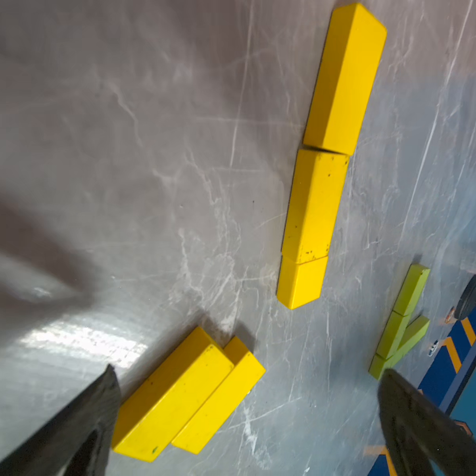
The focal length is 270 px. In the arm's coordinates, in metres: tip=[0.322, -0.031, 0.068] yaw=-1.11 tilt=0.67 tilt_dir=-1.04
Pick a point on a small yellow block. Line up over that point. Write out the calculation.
Small yellow block: at (300, 278)
Where the gripper would land: (186, 305)
Offset right in the picture ≈ 0.068 m
Offset up in the picture ≈ -0.005 m, ignoring height (the point only appears above the landing spot because of the viewpoint)
Picture right, in the arm's axes = (cos(yaw), sin(yaw)) = (cos(-1.11), sin(-1.11)) = (0.445, -0.896)
Picture up, in the arm's axes = (-sin(yaw), cos(yaw)) = (0.896, 0.445)
Move = offset right × picture right + offset up × picture up = 0.068 × (0.445, -0.896) + (-0.005) × (0.896, 0.445) = (0.026, -0.063) m
New position = tip + move = (0.322, -0.031) + (0.026, -0.063) = (0.348, -0.094) m
Distance to move = √(0.026² + (-0.063)²) = 0.068 m
Lined up to begin with (within 0.02 m)? 0.068 ≥ 0.02, so no
